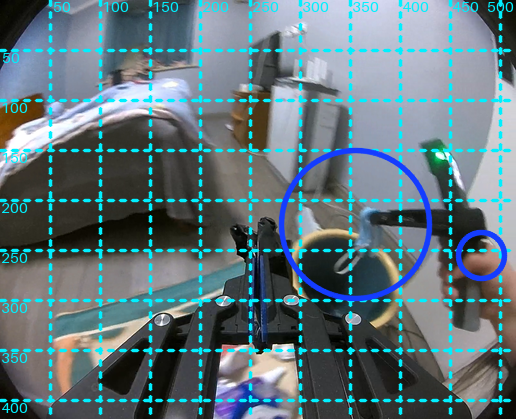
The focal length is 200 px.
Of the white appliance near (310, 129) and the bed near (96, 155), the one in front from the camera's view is the bed.
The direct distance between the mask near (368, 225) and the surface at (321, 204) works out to 80.2 cm.
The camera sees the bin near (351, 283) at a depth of 49.4 cm.
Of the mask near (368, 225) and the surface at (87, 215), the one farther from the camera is the surface at (87, 215).
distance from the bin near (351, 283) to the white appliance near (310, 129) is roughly 75.3 cm
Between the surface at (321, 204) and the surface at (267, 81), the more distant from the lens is the surface at (267, 81).
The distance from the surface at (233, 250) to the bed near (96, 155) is 63.2 cm.
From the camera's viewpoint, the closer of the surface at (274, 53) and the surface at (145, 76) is the surface at (274, 53).
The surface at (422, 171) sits 56.6 cm from the camera.
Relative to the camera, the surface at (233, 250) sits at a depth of 75.2 cm.
